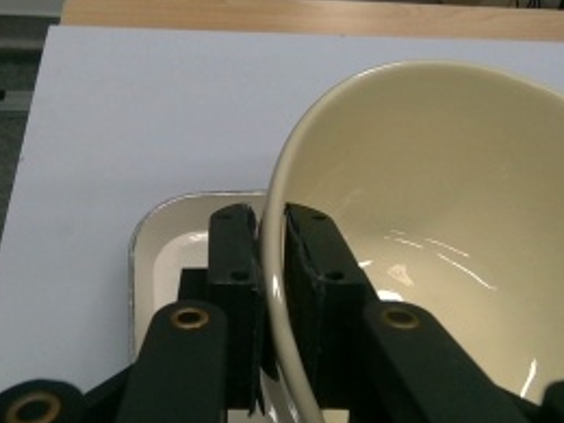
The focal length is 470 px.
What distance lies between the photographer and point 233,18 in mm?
373

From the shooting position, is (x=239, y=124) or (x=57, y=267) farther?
(x=239, y=124)

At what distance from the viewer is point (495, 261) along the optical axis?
0.145 m

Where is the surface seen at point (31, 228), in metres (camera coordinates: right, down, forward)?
(-0.110, 0.008, 0.193)

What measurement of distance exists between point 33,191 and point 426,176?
0.556 ft

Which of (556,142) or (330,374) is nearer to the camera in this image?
(330,374)

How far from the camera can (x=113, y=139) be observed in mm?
237

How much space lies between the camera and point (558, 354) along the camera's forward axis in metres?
0.128

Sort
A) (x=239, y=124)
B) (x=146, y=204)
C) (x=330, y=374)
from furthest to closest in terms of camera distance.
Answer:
(x=239, y=124), (x=146, y=204), (x=330, y=374)

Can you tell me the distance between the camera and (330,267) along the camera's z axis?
7.5 centimetres

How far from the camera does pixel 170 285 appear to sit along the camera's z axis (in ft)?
0.615

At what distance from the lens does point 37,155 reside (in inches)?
8.70

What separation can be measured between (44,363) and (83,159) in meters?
0.105

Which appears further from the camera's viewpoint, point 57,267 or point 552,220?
point 57,267

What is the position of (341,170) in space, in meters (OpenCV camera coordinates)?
(0.015, -0.011, 0.129)

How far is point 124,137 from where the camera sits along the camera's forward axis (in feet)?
0.786

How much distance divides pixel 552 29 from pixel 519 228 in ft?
1.311

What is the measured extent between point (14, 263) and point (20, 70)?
1.240m

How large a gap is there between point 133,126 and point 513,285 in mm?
190

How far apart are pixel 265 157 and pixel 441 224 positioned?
12.1 centimetres

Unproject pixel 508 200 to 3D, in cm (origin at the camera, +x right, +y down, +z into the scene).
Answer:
(6.2, -0.3, 14.1)

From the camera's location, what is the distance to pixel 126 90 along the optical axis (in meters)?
0.265

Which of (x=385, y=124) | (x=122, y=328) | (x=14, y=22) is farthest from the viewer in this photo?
(x=14, y=22)
